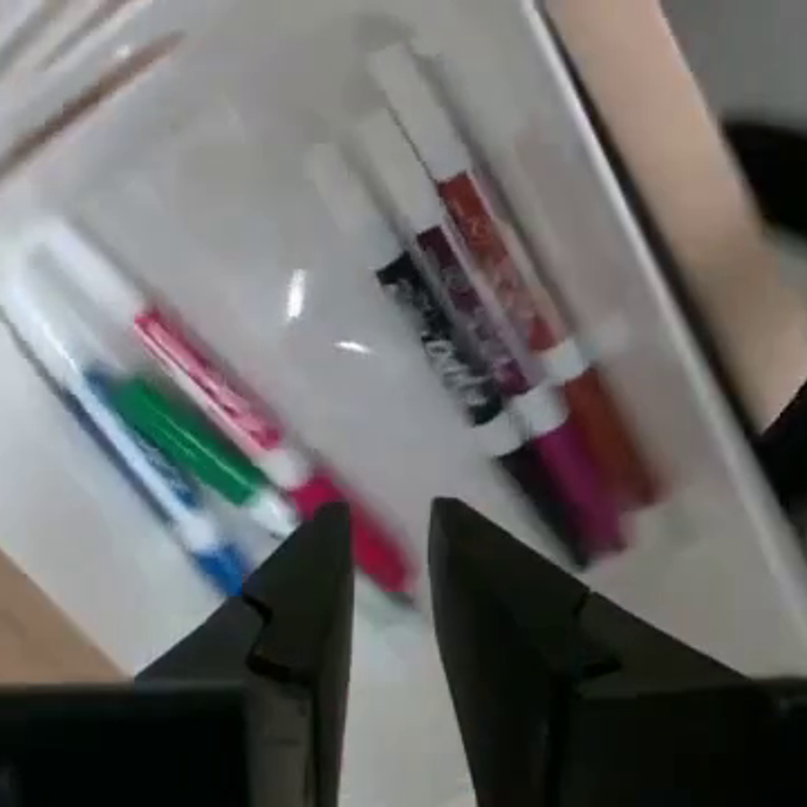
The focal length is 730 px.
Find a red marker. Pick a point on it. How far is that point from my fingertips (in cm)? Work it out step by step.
Where the fingertips would meet: pixel (394, 529), depth ≈ 10.9 cm
Red marker: pixel (232, 406), depth ≈ 19.5 cm
Ahead = object depth − fingertip depth = 19.5 − 10.9 = 8.6 cm
Right of the fingertips ≈ -3.5 cm
Down from the fingertips ≈ -1.8 cm
Distance = √(ahead² + right² + down²) = √(8.6² + (-3.5)² + (-1.8)²) = 9.5 cm
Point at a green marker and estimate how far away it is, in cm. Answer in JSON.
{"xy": [167, 422], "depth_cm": 19.8}
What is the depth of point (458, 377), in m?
0.181
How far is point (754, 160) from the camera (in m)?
0.161
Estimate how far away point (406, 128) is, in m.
0.160
